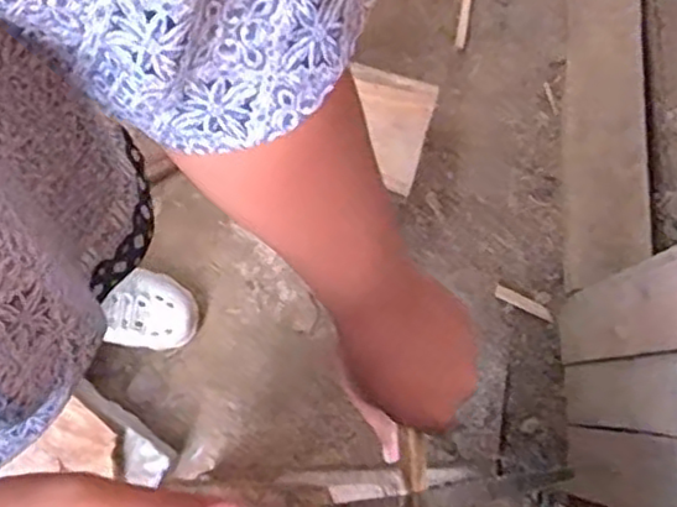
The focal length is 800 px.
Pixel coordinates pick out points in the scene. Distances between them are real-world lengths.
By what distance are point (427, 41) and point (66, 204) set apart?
96.3cm

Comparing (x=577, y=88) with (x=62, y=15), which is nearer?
(x=62, y=15)

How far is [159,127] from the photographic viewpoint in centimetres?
30.1

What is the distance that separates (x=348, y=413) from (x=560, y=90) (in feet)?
2.08

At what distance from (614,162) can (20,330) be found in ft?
3.64

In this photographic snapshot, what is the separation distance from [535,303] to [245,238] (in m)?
0.47

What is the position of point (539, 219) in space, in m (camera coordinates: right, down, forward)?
(0.329, -0.056, 1.311)

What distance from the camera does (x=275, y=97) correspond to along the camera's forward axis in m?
0.29

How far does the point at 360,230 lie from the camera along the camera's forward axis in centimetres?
40.5

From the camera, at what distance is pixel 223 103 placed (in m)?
0.29

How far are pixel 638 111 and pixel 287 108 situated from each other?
1142 millimetres

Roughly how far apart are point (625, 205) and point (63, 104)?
1.02 metres

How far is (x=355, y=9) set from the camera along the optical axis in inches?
11.61

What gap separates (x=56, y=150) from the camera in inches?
17.58

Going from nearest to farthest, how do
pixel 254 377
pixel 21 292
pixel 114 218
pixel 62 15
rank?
1. pixel 62 15
2. pixel 21 292
3. pixel 114 218
4. pixel 254 377

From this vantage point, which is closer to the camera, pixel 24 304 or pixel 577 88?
pixel 24 304

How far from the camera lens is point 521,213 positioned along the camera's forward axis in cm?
131.9

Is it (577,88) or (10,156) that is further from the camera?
(577,88)

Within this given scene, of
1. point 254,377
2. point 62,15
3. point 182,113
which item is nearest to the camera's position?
point 62,15

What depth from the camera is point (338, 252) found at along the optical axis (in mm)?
405

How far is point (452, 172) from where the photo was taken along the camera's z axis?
133.6cm

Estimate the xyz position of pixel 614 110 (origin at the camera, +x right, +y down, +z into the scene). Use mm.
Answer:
(454, -235, 1312)

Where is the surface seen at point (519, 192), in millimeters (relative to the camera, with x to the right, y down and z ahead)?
(299, -102, 1324)
